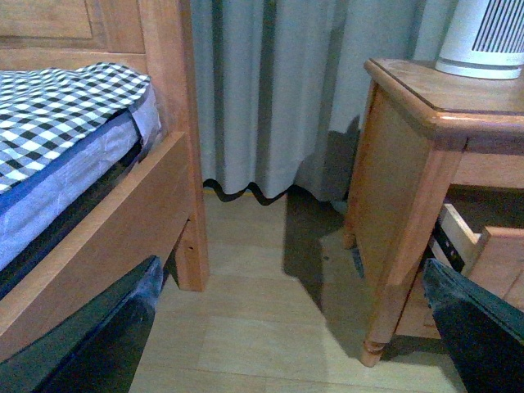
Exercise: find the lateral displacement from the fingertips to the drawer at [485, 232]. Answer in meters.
Probably 0.229 meters right.
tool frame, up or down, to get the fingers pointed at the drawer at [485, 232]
The gripper should go down.
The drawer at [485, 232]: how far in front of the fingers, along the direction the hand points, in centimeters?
20.4 centimeters or so.
